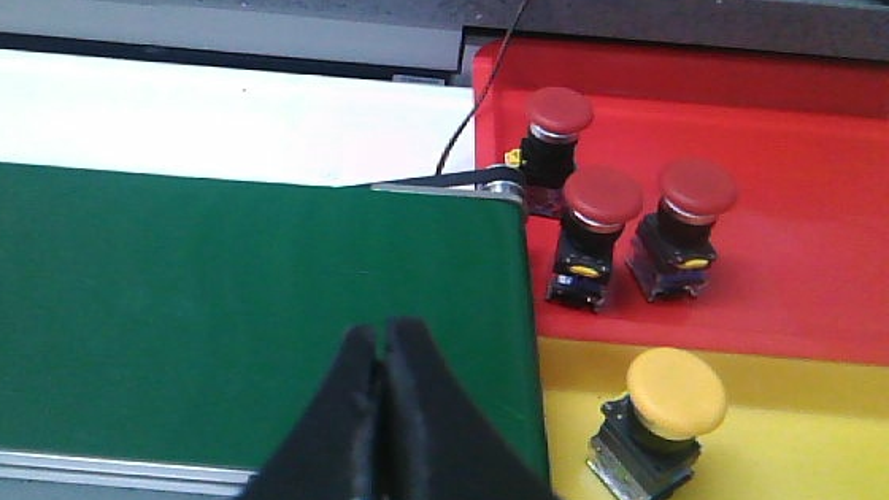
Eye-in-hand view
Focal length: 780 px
<question>Report the depth value at the yellow tray at (788, 491). Tell me briefly.</question>
<answer>The range from the camera to the yellow tray at (788, 491) is 35.3 cm.</answer>
<question>Before I do anything, I need to know how wide the red button at (605, 196) is. Tell me briefly.</question>
<answer>The span of the red button at (605, 196) from edge to edge is 3.6 cm.</answer>
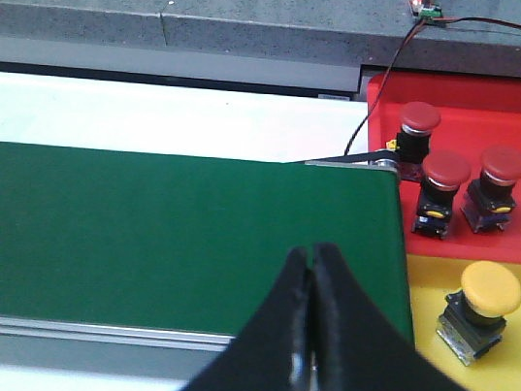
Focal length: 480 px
<question>Report the depth value at the red button at (444, 168). Tell me briefly.</question>
<answer>The range from the camera to the red button at (444, 168) is 38.3 cm.</answer>
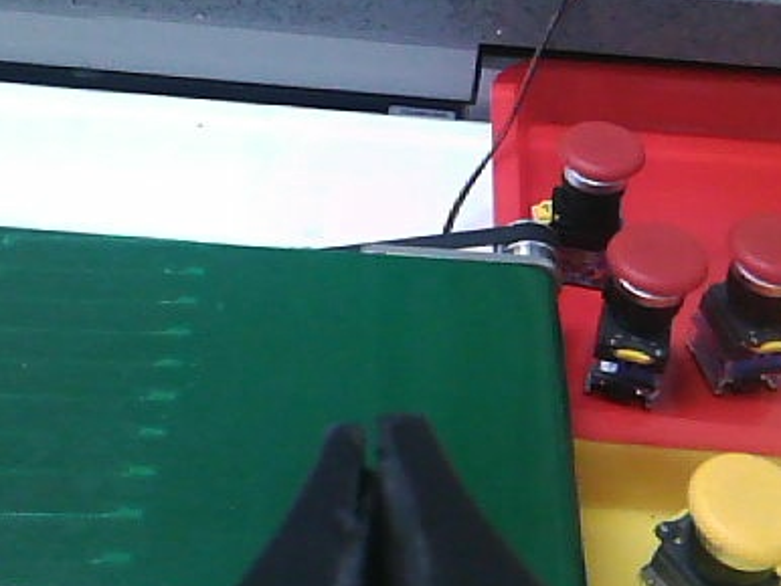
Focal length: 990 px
<question>Report the depth value at the red button at (658, 259). Tell me briefly.</question>
<answer>The range from the camera to the red button at (658, 259) is 38.3 cm.</answer>
